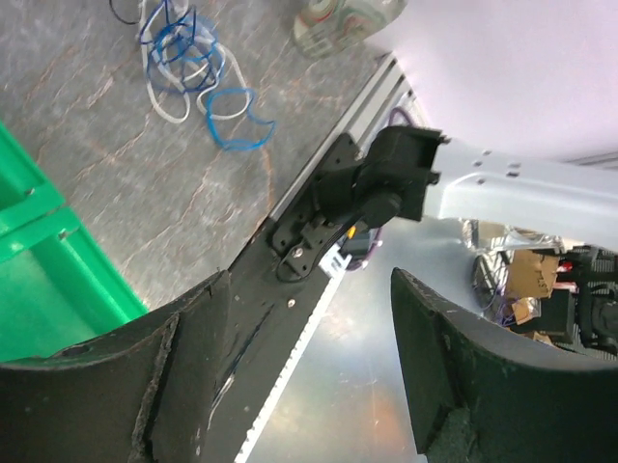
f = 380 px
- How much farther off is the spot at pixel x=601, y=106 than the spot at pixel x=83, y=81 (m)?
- 0.25 meters
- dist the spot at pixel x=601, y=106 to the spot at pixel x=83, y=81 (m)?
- 0.64 meters
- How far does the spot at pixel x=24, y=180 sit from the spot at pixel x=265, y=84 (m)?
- 0.26 meters
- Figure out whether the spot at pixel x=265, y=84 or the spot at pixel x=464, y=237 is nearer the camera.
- The spot at pixel x=265, y=84
